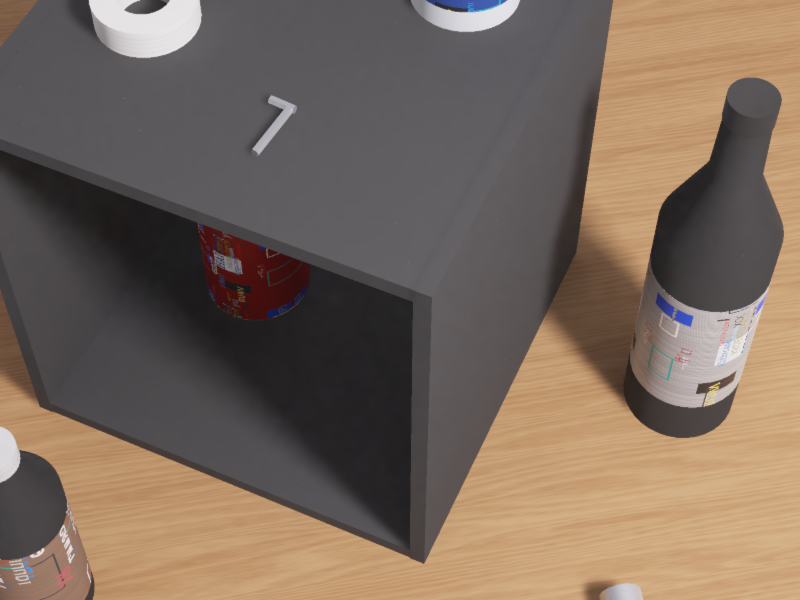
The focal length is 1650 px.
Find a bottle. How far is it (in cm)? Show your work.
Position in the image: (708, 275)
Edges: (653, 238), (772, 275)
Span in the image = √((772 - 653)² + (275 - 238)²) = 125 px
Actual span ≈ 7.5 cm
Distance from the camera = focal length · actual span / span in the image = 1650 · 7.5 / 125 = 99.0 cm
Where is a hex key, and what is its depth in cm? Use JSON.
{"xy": [276, 123], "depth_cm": 88.8}
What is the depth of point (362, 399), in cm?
113.1
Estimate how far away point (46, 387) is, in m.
1.113
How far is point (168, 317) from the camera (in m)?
1.170
